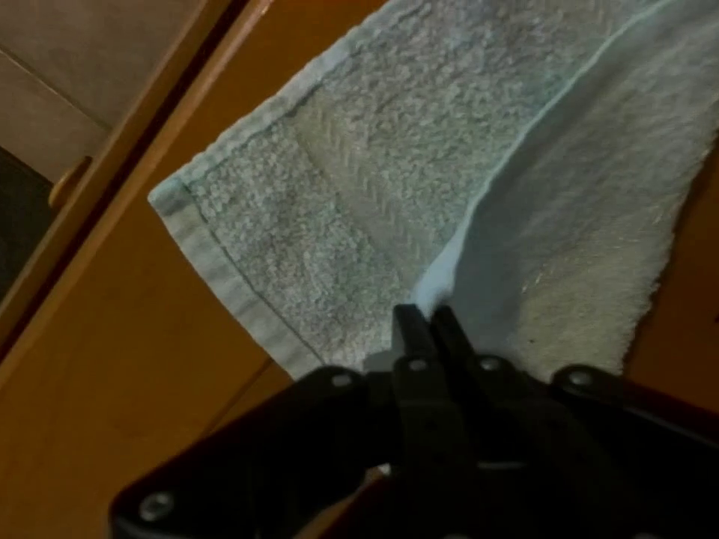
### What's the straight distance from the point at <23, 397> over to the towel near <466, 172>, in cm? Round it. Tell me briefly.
They're about 21 centimetres apart.

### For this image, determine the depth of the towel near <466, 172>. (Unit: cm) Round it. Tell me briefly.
Looks like 20 centimetres.

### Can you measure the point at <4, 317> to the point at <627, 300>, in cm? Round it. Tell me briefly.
It's about 35 centimetres.

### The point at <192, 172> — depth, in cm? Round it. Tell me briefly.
About 19 centimetres from the camera.

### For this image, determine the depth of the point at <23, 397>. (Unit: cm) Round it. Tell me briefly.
23 centimetres from the camera.

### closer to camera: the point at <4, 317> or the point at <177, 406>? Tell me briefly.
Looks like the point at <177, 406>.

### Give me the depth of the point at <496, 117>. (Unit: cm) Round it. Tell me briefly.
19 centimetres, roughly.

